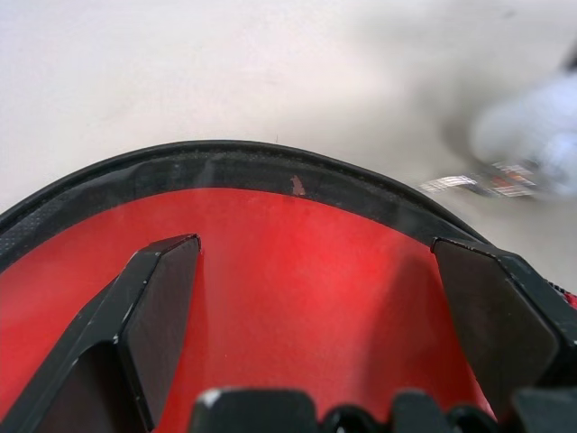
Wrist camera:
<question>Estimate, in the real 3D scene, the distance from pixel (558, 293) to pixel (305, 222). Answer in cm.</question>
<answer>about 7 cm</answer>
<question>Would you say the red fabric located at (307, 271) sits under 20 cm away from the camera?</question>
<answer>yes</answer>
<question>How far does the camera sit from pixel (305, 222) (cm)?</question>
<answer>about 11 cm</answer>
